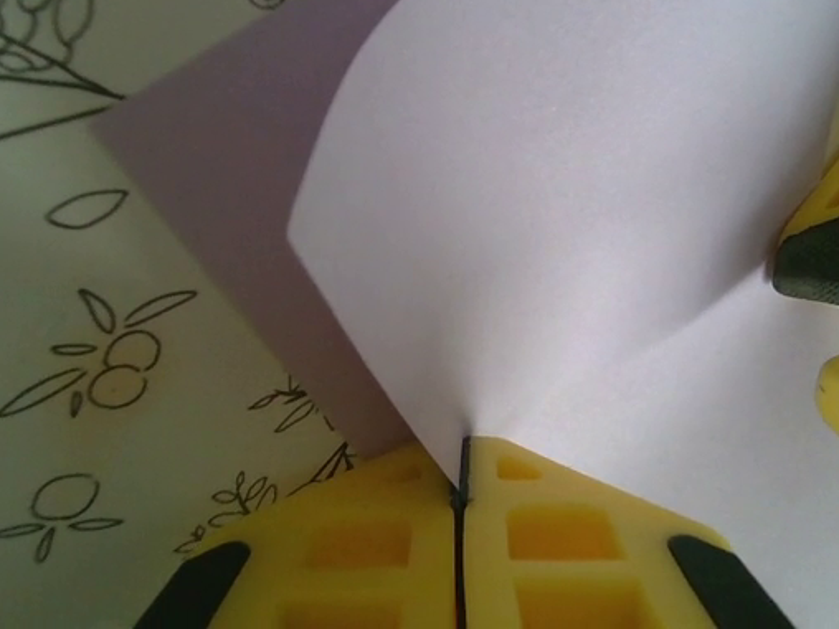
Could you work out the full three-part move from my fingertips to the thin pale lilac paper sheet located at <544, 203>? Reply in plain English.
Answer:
Expressed in the hand's own frame, the displacement to the thin pale lilac paper sheet located at <544, 203> is 11 mm right, 38 mm up and 9 mm forward.
